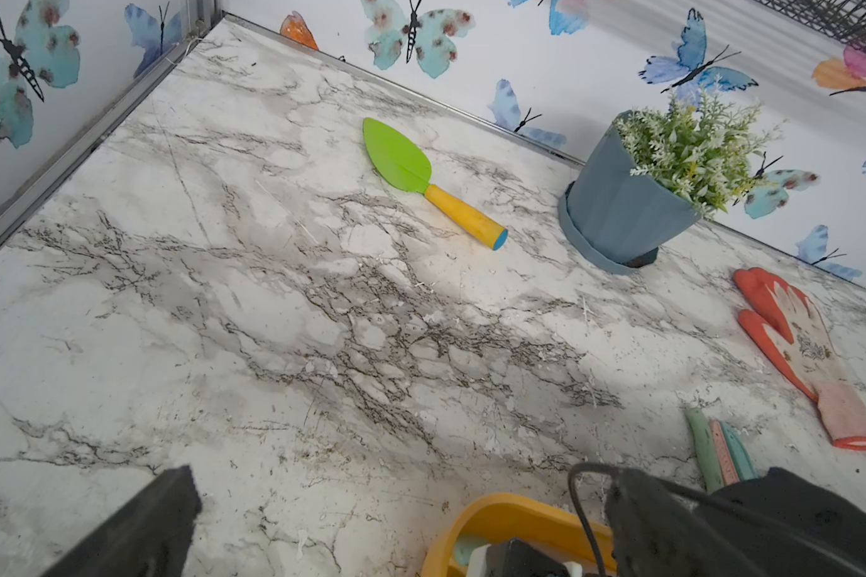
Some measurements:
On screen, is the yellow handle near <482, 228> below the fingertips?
No.
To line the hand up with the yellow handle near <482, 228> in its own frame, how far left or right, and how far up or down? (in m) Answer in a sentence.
Move the gripper 0.094 metres to the right and 0.097 metres down.
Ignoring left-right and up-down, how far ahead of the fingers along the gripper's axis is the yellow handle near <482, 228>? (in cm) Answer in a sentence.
The axial distance from the jaws to the yellow handle near <482, 228> is 34.4 centimetres.
